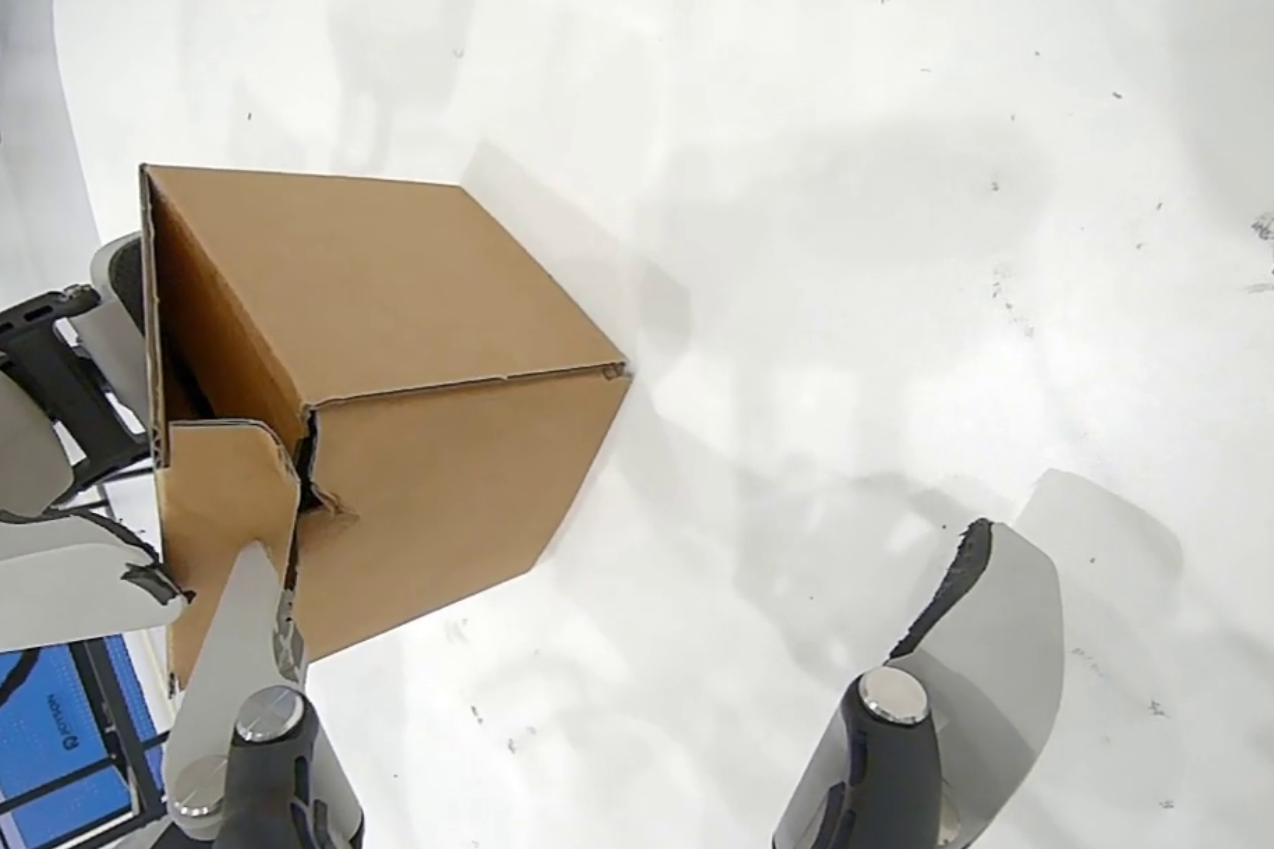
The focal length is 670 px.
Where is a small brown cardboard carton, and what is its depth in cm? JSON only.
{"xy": [375, 384], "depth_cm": 11.2}
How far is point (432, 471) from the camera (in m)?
0.135
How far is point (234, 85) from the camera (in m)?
0.259
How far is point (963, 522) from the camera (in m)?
0.118
